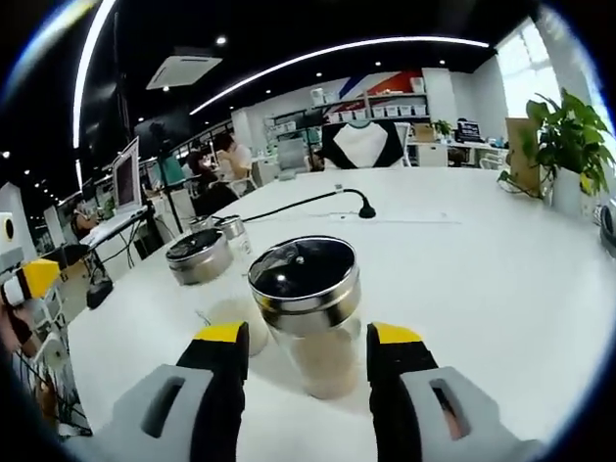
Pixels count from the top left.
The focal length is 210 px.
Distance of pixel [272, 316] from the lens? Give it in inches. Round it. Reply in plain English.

In camera coordinates, pixel [272, 316] has a depth of 3 in.

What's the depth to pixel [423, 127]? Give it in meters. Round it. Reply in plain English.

The camera is separated from pixel [423, 127] by 2.15 m.

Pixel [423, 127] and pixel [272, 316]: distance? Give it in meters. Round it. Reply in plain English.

As the crow flies, pixel [423, 127] to pixel [272, 316] is 2.92 m.

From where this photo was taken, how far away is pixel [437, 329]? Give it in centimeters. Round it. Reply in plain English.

From where the picture was taken, pixel [437, 329] is about 16 cm away.

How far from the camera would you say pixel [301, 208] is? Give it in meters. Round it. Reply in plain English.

The camera sees pixel [301, 208] at a depth of 0.55 m.

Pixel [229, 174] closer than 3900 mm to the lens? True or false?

True

